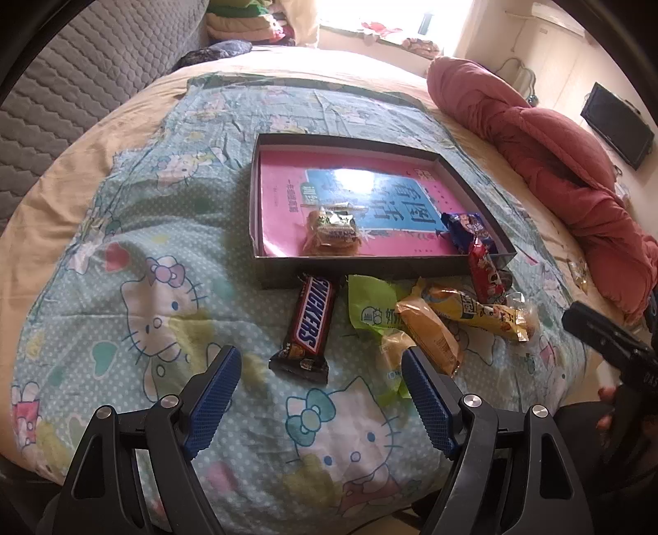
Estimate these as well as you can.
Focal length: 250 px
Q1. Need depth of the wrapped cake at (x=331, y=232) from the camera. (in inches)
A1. 8.2 inches

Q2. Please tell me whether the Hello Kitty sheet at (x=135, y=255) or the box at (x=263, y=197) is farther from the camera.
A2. the box

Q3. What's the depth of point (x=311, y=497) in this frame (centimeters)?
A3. 12.0 centimeters

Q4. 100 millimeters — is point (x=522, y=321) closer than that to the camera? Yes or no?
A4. no

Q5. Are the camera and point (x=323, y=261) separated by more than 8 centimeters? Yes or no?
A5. yes

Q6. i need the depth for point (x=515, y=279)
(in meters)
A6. 0.263 meters

